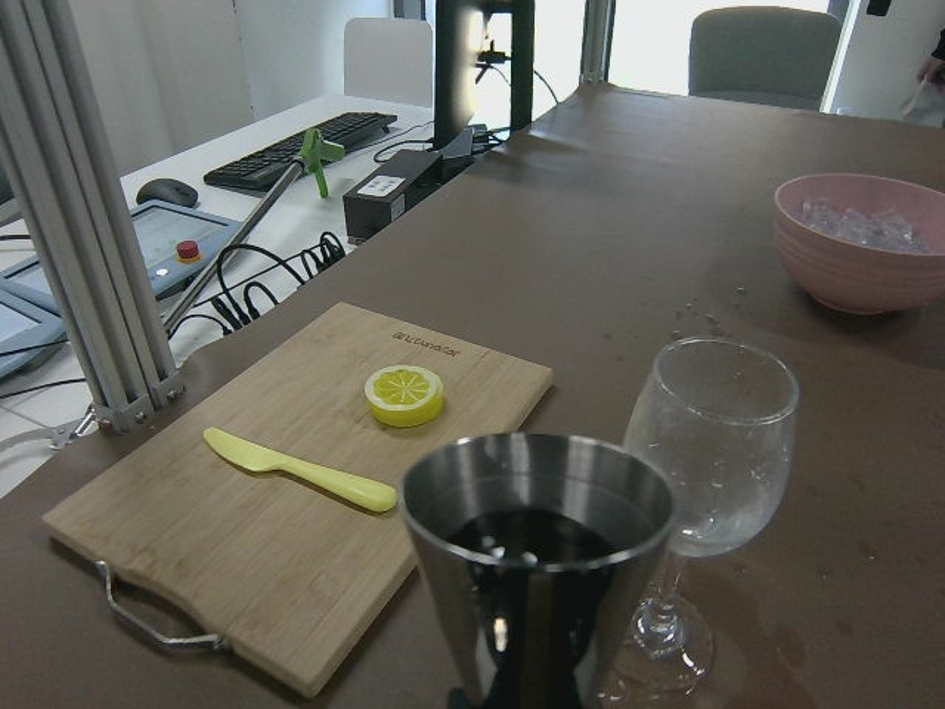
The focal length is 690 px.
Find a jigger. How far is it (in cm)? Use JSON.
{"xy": [539, 531], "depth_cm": 19.9}
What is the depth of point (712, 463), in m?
0.295
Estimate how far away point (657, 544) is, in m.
0.159
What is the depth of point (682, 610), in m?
0.428
